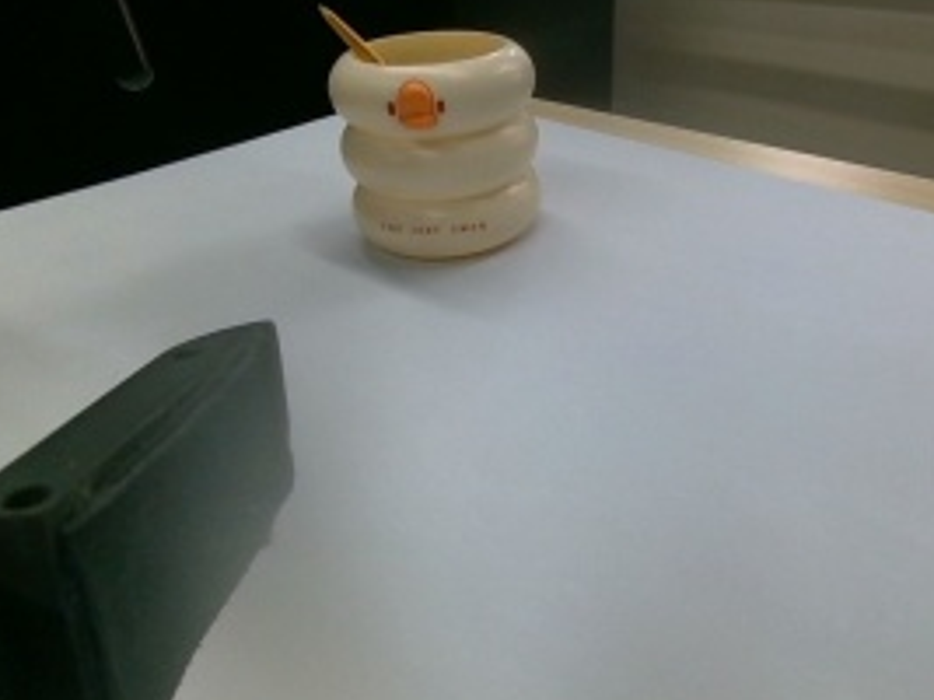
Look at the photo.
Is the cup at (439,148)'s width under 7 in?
Yes

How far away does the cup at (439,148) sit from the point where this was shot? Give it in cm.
35.8 cm

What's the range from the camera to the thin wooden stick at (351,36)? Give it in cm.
38.2 cm

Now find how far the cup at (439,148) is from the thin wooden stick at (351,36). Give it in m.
0.082 m

